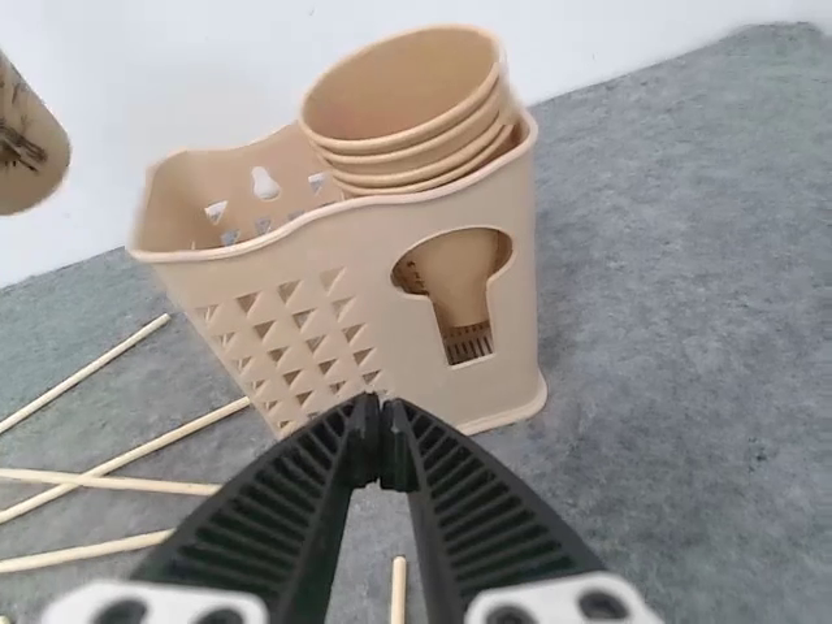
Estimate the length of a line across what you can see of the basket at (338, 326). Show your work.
Physical size ≈ 14.2 cm
Edge pixels: (164, 284), (534, 271)
Size in the image = √((534 − 164)² + (284 − 271)²) = 370 px
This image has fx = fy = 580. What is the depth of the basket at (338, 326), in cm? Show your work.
Distance = focal length × physical size ÷ size in the image = 580 × 14.2 ÷ 370 = 22.3 cm
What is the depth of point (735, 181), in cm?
39.9
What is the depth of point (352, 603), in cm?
26.0
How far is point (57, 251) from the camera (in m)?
0.493
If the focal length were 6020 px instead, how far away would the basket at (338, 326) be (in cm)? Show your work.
Distance = focal length × physical size ÷ size in the image = 6020 × 14.2 ÷ 370 = 231.0 cm
